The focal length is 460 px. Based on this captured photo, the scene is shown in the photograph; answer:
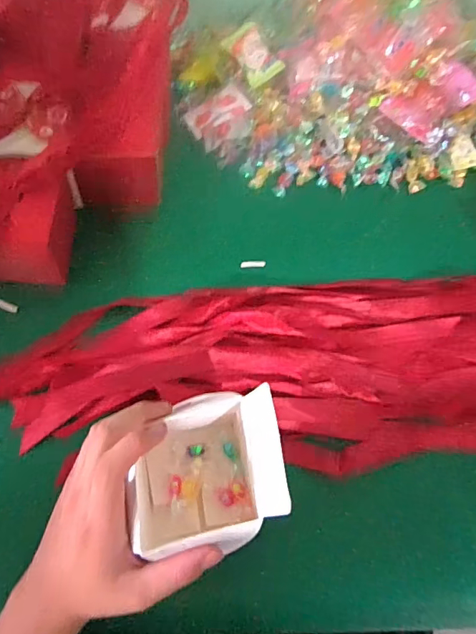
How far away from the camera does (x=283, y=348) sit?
41.8 cm

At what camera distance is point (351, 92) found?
50.8cm

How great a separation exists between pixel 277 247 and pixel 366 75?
19.8 centimetres

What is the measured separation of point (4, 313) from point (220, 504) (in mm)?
267

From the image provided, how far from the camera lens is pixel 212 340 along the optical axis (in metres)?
0.412

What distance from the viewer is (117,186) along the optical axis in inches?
17.58

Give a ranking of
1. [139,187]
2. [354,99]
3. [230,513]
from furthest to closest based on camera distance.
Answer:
[354,99]
[139,187]
[230,513]

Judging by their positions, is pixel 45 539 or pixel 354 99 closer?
pixel 45 539

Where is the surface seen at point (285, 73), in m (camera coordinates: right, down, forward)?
(0.049, -0.274, 0.524)

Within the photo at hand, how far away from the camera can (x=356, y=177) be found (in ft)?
1.730

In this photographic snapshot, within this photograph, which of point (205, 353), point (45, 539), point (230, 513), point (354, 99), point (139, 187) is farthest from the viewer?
point (354, 99)

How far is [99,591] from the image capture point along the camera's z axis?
285 millimetres

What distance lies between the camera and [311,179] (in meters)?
0.513

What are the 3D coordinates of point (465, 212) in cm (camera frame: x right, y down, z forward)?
(24.2, -11.6, 53.8)

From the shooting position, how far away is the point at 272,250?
1.726ft

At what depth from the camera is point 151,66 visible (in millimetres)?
426

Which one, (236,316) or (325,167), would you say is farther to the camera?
(325,167)

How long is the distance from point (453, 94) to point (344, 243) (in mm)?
189

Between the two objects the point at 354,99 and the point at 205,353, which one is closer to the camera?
the point at 205,353

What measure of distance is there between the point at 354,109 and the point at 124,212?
27.4 centimetres

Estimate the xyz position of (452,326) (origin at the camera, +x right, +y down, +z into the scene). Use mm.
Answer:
(191, 8, 449)

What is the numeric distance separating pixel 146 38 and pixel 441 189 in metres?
0.349

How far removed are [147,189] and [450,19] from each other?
0.351m
